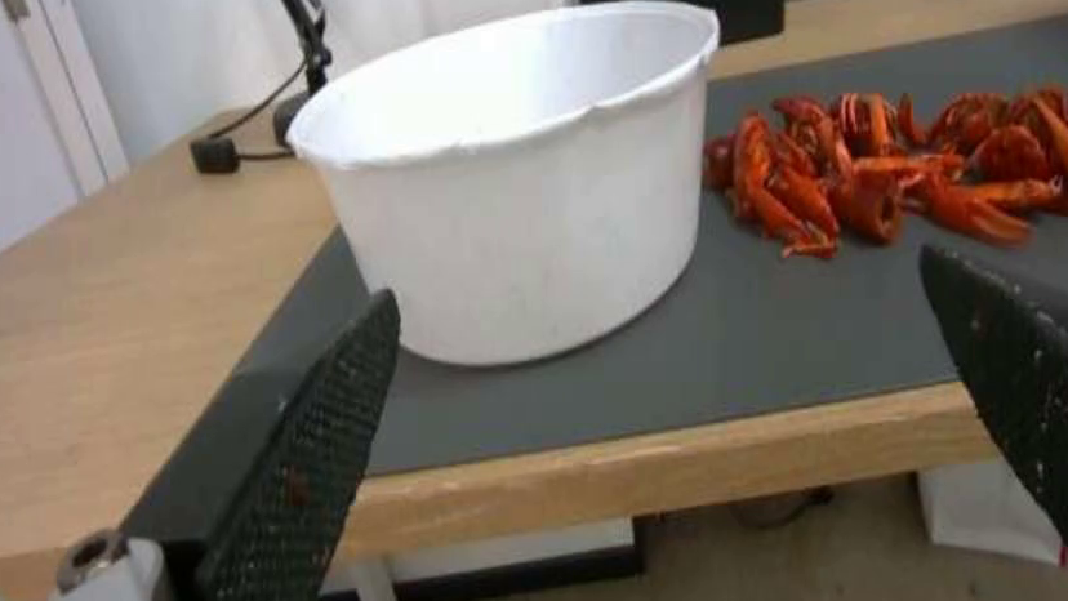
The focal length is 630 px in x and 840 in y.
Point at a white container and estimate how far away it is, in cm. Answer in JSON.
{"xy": [507, 164], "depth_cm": 25.6}
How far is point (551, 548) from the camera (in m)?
1.15
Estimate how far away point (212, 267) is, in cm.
45.5
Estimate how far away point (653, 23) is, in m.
0.40
